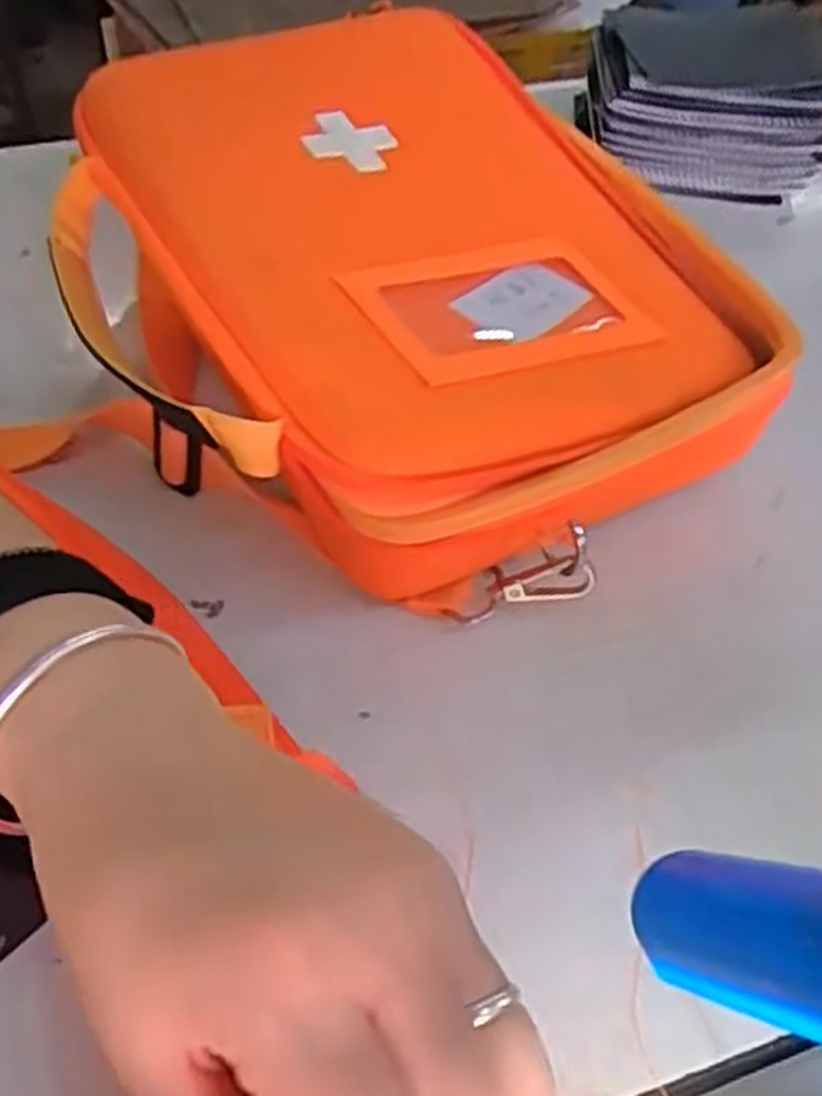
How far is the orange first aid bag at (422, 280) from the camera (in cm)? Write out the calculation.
Edge pixels: (106, 67), (612, 516)
Real size ≈ 26.6 cm
Apparent size = sqrt((612 - 106)^2 + (516 - 67)^2) = 676 px
Focal length ≈ 1010 px
Distance = focal length * real size / apparent size = 1010 * 26.6 / 676 = 39.7 cm
